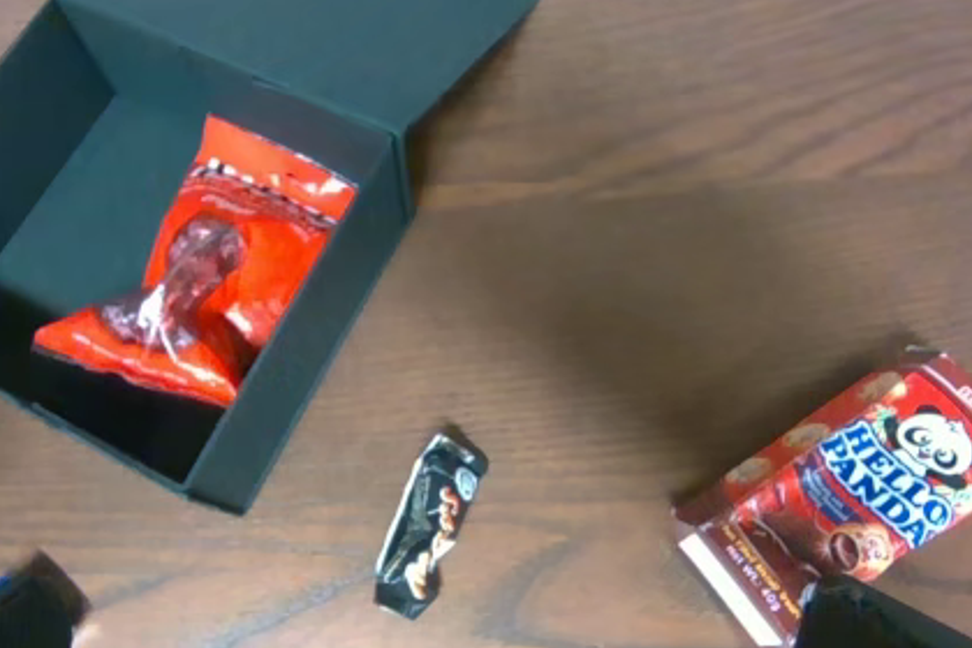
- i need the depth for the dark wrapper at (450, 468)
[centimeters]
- around 34.9 centimeters
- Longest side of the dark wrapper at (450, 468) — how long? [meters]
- around 0.081 meters
